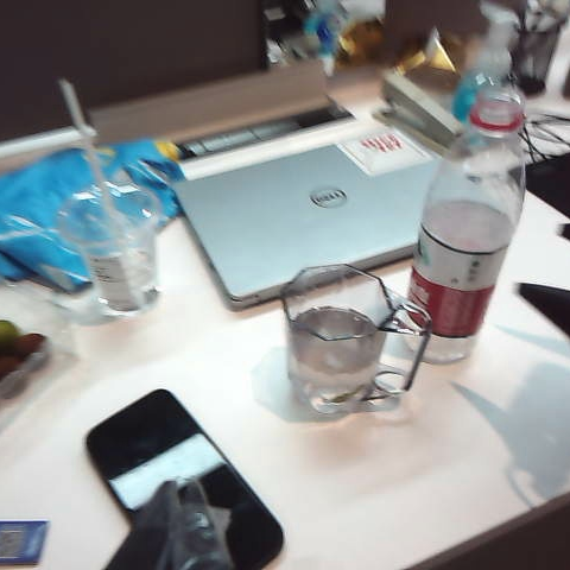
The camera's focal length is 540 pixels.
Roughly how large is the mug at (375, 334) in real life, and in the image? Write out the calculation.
True size: about 10.1 cm
Edges: (287, 343), (430, 329)
Apparent size = sqrt((430 - 287)^2 + (343 - 329)^2) = 144 px
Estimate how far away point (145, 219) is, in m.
0.475
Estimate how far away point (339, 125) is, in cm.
79.9
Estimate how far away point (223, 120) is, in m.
0.831
